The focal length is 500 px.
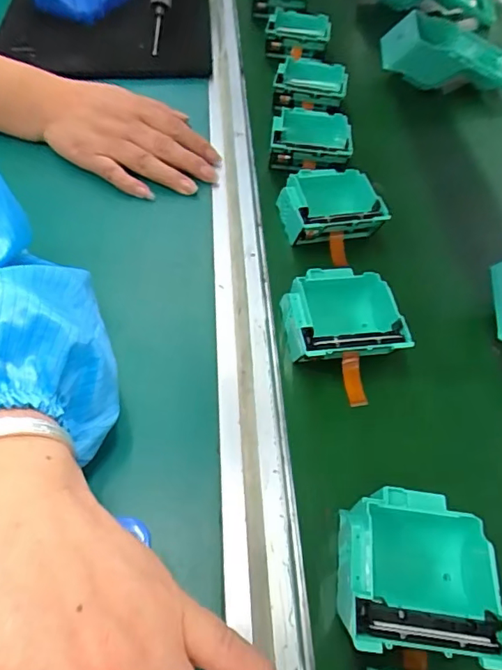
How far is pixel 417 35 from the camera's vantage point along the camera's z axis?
1.920 ft

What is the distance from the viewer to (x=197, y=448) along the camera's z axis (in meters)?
0.596

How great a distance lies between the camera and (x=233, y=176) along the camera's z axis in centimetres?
45.1

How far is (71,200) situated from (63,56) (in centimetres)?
32.6

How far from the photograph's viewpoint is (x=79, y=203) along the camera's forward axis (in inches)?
18.40

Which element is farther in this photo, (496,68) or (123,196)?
(496,68)

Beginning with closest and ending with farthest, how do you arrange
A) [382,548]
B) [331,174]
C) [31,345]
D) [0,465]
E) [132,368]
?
[0,465], [31,345], [382,548], [331,174], [132,368]

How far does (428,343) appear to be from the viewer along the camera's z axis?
363 mm

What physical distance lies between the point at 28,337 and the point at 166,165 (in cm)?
25.6

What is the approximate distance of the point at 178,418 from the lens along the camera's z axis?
1.950ft

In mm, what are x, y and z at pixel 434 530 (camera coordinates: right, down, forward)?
(99, 105, 270)

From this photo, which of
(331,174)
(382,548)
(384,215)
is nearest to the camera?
(382,548)

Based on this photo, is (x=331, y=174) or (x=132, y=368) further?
(x=132, y=368)

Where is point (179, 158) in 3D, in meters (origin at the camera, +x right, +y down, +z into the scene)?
(-0.064, -0.158, 0.449)

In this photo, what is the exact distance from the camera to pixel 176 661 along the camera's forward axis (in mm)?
183

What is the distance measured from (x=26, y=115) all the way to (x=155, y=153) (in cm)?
12.8

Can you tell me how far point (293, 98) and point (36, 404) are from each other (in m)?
0.431

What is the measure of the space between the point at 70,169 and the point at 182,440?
0.321 meters

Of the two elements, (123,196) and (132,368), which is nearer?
(123,196)

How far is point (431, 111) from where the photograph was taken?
0.610 m

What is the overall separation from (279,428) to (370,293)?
12.0 centimetres

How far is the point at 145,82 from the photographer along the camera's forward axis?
545 mm

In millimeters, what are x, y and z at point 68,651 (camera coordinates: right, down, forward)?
(-61, 106, 168)
